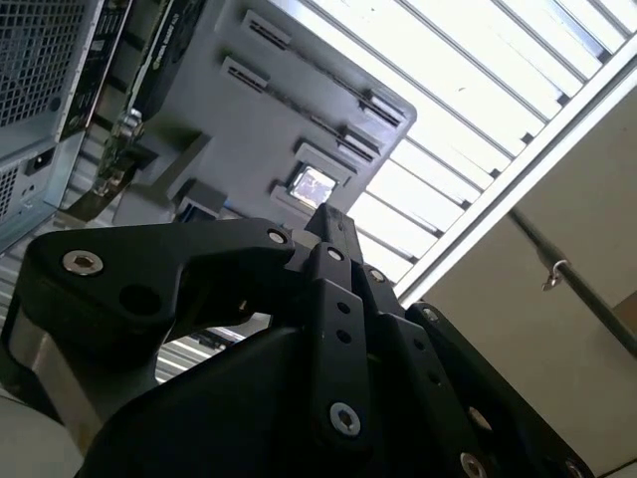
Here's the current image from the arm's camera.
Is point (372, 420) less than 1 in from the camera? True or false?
False
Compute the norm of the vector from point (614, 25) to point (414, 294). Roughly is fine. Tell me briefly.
Roughly 12 in in a straight line.
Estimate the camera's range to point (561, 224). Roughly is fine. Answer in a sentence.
I'd estimate 51 in.
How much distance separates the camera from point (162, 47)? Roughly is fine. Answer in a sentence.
It's about 10 in away.
